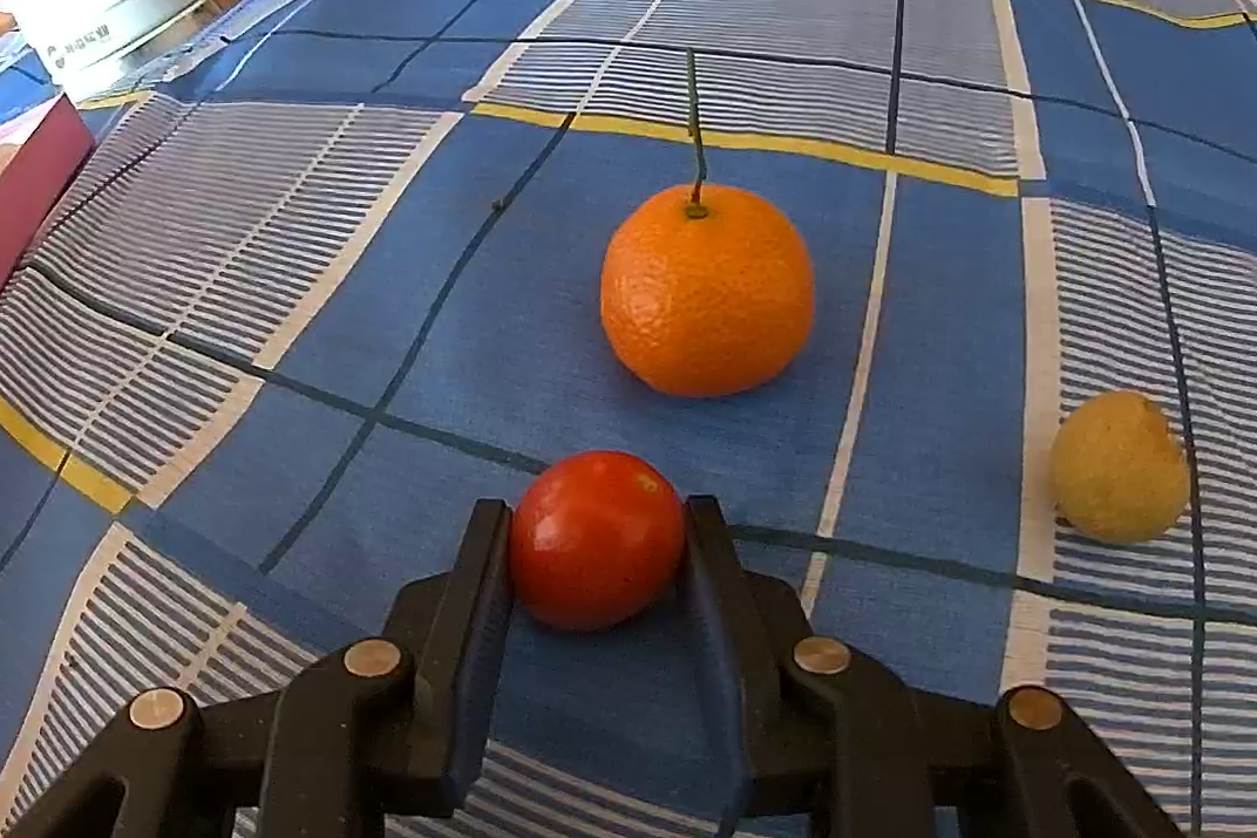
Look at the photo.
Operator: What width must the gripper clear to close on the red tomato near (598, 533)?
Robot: 2.7 cm, roughly.
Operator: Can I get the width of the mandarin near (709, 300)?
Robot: I'd say 3.9 cm.
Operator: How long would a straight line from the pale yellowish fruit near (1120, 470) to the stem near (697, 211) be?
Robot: Roughly 8.9 cm in a straight line.
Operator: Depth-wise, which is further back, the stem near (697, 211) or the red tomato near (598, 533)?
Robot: The stem, by depth.
